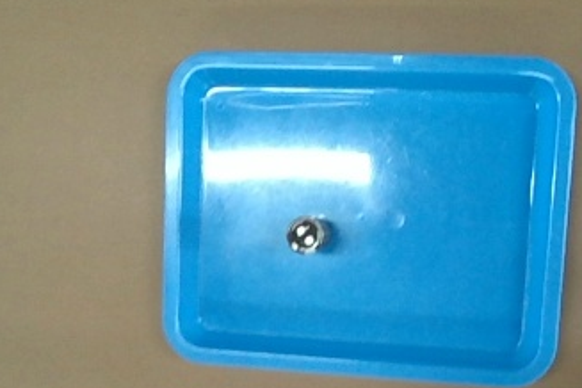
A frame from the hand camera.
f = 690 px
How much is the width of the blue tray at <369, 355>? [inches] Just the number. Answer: 13.2
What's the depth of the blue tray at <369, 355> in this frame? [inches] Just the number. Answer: 23.3
